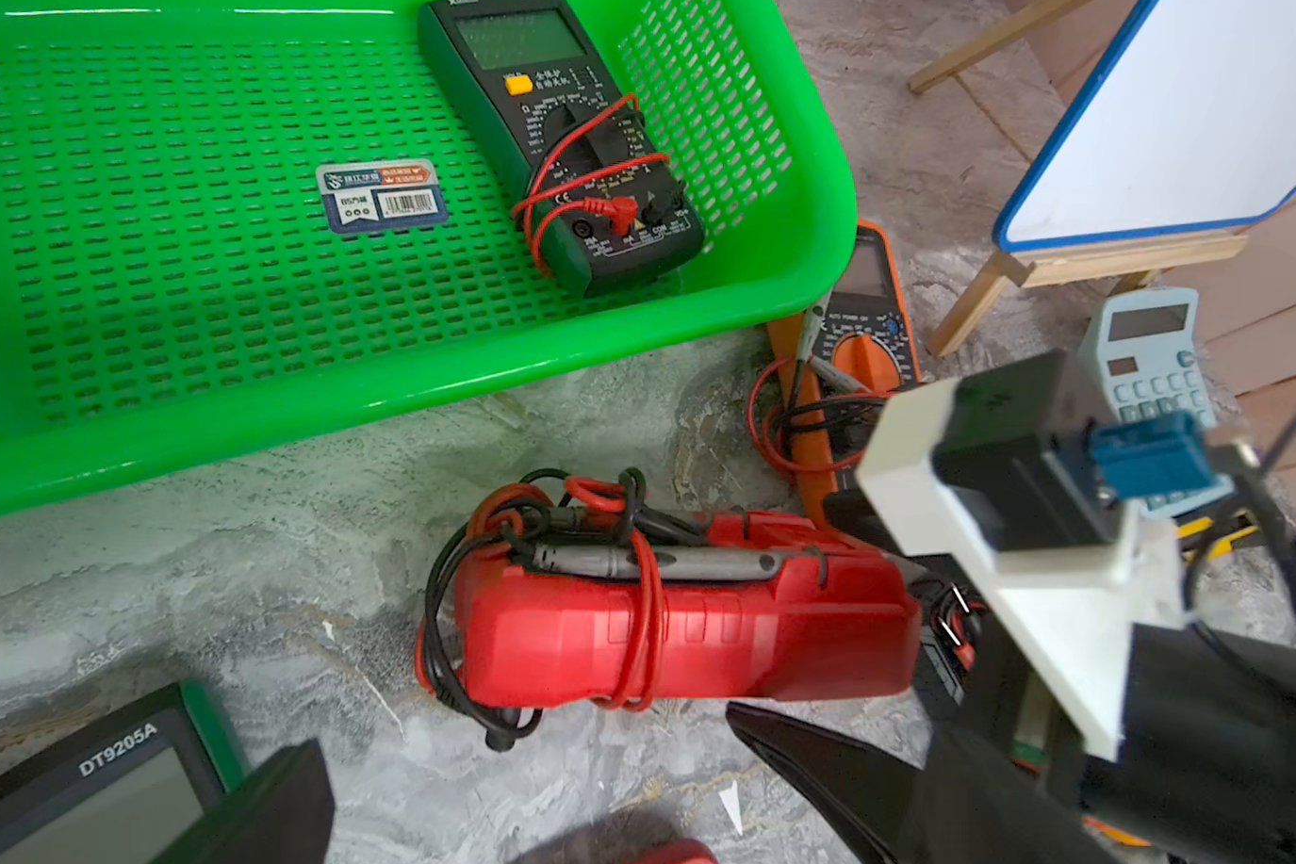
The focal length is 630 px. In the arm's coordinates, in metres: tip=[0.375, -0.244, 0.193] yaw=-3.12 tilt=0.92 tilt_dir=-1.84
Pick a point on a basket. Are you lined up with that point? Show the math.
Basket: at (275, 406)
Where the gripper would land if it went straight down: (490, 724)
Error right in the image ≈ -0.070 m
Error up in the image ≈ 0.075 m
Image right, in the arm's axes = (cos(yaw), sin(yaw)) = (cos(-3.12), sin(-3.12)) = (-1.000, -0.022)
Image up, in the arm's axes = (-sin(yaw), cos(yaw)) = (0.022, -1.000)
Move = error right × image right + error up × image up = -0.070 × (-1.000, -0.022) + 0.075 × (0.022, -1.000) = (0.072, -0.073) m
Goal = tip + move = (0.375, -0.244) + (0.072, -0.073) = (0.447, -0.317) m
Length of the move = √(0.072² + (-0.073)²) = 0.103 m
Lined up (within 0.02 m)? 0.103 ≥ 0.02, so no
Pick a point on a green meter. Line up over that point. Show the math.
Green meter: at (559, 139)
Where the gripper would land if it went straight down: (490, 724)
Error right in the image ≈ 0.014 m
Error up in the image ≈ 0.232 m
Image right, in the arm's axes = (cos(yaw), sin(yaw)) = (cos(-3.12), sin(-3.12)) = (-1.000, -0.022)
Image up, in the arm's axes = (-sin(yaw), cos(yaw)) = (0.022, -1.000)
Move = error right × image right + error up × image up = 0.014 × (-1.000, -0.022) + 0.232 × (0.022, -1.000) = (-0.009, -0.232) m
Goal = tip + move = (0.375, -0.244) + (-0.009, -0.232) = (0.366, -0.476) m
Length of the move = √((-0.009)² + (-0.232)²) = 0.232 m
Already lined up (within 0.02 m)? 0.232 ≥ 0.02, so no
